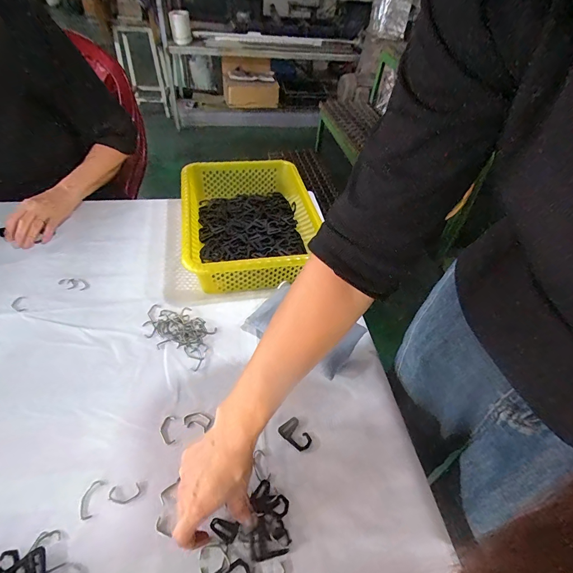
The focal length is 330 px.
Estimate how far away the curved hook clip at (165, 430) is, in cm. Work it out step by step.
Edges: (168, 416), (168, 445)
Real size ≈ 3.8 cm
Size in pixels = 445 − 416 = 29 px
Depth = focal length × real size ÷ size in pixels = 330 × 3.8 ÷ 29 = 43.2 cm
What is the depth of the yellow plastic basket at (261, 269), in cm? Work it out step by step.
Edges: (181, 221), (322, 221)
Real size ≈ 29.0 cm
Size in pixels = 322 − 181 = 141 px
Depth = focal length × real size ÷ size in pixels = 330 × 29.0 ÷ 141 = 67.9 cm
